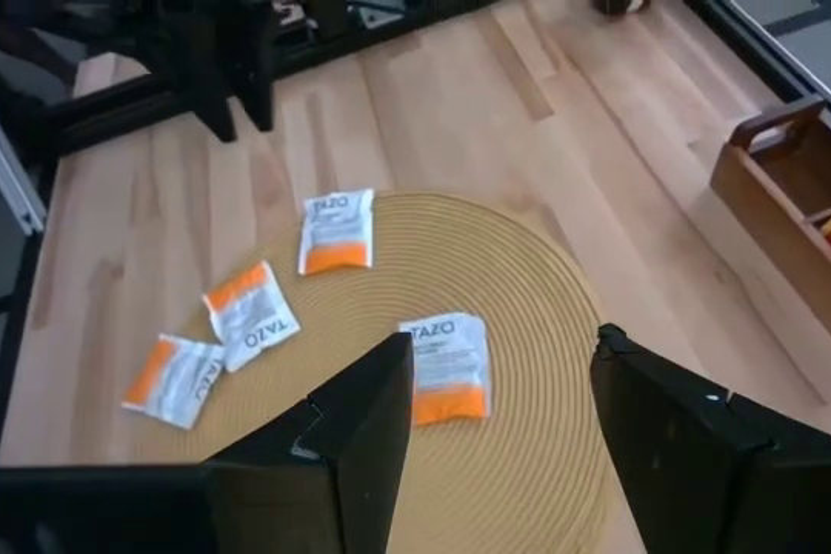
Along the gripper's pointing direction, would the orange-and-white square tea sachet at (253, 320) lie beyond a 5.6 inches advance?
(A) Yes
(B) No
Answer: (A) Yes
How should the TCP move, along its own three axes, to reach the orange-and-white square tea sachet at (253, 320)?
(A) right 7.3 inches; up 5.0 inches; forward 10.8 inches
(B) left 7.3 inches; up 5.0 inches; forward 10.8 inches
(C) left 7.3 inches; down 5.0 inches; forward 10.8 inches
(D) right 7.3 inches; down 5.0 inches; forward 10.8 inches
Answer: (C) left 7.3 inches; down 5.0 inches; forward 10.8 inches
